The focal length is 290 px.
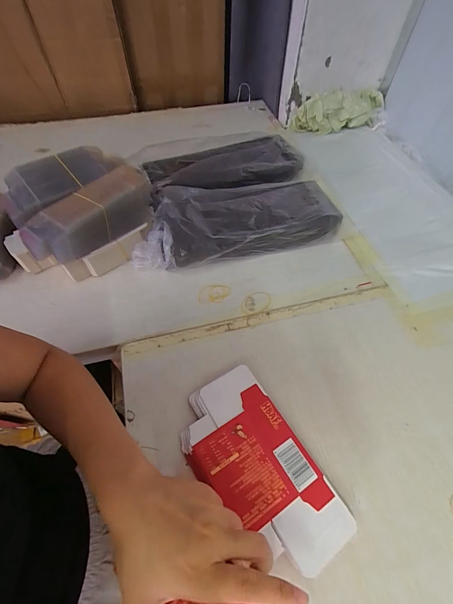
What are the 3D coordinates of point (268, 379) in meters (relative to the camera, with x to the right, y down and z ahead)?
(0.056, 0.102, 0.376)

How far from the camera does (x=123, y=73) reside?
0.792 m

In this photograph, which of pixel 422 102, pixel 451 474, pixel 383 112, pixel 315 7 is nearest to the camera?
pixel 451 474

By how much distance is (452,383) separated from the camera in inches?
14.43

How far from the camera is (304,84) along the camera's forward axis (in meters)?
0.682

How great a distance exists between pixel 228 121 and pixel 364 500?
862 millimetres

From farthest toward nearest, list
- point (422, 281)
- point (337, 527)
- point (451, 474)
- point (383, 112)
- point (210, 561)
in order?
1. point (383, 112)
2. point (422, 281)
3. point (451, 474)
4. point (337, 527)
5. point (210, 561)

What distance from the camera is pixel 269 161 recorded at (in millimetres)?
560

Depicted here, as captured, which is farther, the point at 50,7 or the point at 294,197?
the point at 50,7

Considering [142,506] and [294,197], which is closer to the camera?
[142,506]

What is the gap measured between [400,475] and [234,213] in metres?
0.406

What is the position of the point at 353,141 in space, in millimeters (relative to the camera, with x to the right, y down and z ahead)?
(310, -392, 699)

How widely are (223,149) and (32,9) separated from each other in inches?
22.77

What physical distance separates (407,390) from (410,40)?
0.778 metres

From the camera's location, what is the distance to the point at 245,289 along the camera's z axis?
45.8cm

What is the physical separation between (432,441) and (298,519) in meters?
0.183

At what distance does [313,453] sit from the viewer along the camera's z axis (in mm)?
325

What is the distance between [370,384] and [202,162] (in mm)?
456

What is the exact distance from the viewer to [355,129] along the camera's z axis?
2.359 ft

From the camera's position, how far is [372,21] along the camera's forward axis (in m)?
0.626

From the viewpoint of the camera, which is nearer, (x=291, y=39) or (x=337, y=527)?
(x=337, y=527)

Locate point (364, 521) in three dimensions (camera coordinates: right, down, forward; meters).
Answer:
(0.141, 0.224, 0.292)

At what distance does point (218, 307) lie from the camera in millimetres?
437
